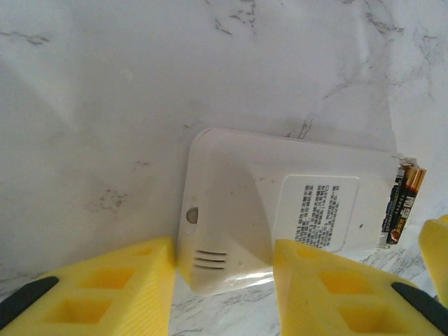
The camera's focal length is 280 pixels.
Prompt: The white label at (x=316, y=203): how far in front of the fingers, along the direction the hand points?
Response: 1.1cm

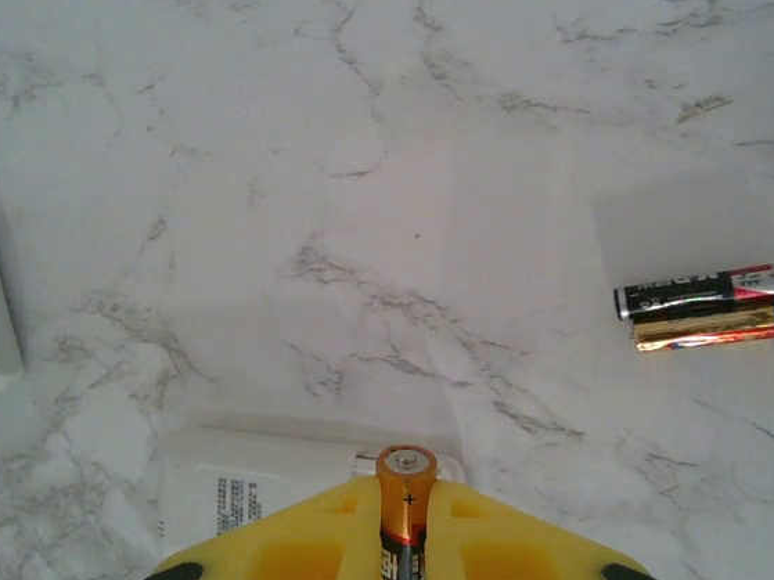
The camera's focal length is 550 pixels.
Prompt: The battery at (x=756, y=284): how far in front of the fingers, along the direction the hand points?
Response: 6.6cm

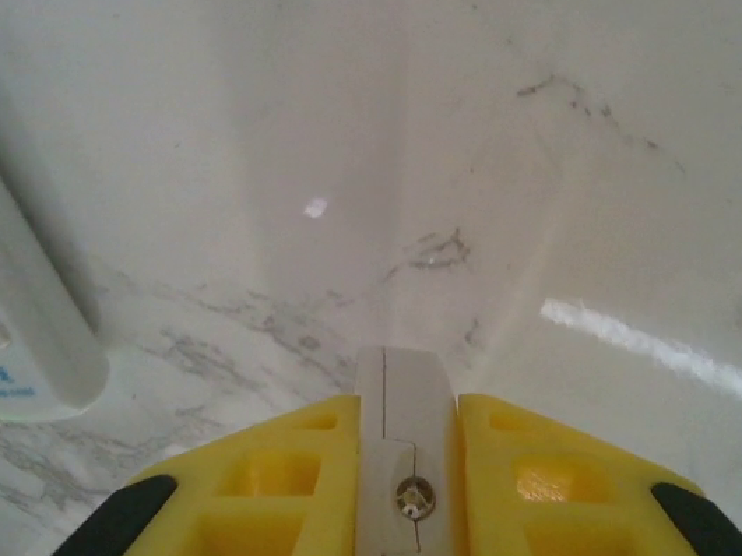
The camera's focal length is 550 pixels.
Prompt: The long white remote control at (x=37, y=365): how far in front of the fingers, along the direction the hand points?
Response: 3.5cm

